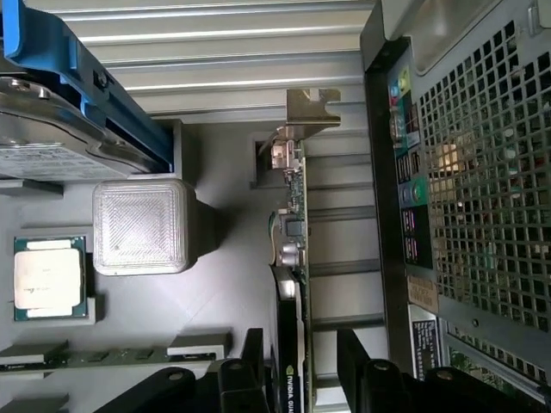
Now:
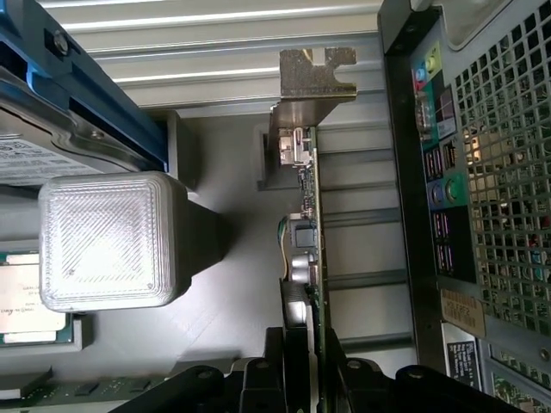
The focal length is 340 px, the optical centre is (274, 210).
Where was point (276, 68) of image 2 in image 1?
[270, 81]
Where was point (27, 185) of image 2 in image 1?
[50, 180]
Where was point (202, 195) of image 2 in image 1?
[202, 192]
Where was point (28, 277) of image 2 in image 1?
[47, 261]
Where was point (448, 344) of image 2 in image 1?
[414, 322]
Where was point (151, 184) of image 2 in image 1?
[173, 188]
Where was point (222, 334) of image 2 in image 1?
[217, 312]
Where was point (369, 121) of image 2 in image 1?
[351, 129]
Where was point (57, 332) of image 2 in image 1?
[73, 308]
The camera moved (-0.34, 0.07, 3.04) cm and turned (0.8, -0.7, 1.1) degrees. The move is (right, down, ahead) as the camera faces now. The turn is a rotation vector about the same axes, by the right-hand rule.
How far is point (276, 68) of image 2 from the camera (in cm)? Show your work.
Same point in image 1: (270, 81)
Lens distortion: small
Corrected for the turn = (270, 81) rotated by (-0.8, 0.7, -1.1) degrees = (272, 86)
Disparity in y = 86 - 68 = 18 px
Pixels from centre = 86 - 210 = -124 px
Depth = (focal length * move down - pixels from centre * move ahead) / disparity = (340 * 0.07 - (-124) * 3.04) / 18 = (23.8 - (-376.96)) / 18 = 400.76 / 18 = 22.3 cm
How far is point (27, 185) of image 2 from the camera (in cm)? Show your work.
Same point in image 1: (50, 180)
Lens distortion: small
Corrected for the turn = (50, 180) rotated by (-0.8, 0.7, -1.1) degrees = (56, 189)
Disparity in x = 56 - 27 = 29 px
Pixels from centre = 56 - 274 = -218 px
Depth = (focal length * move right - pixels from centre * move ahead) / disparity = (340 * (-0.34) - (-218) * 3.04) / 29 = (-115.6 - (-662.72)) / 29 = 547.12 / 29 = 18.9 cm
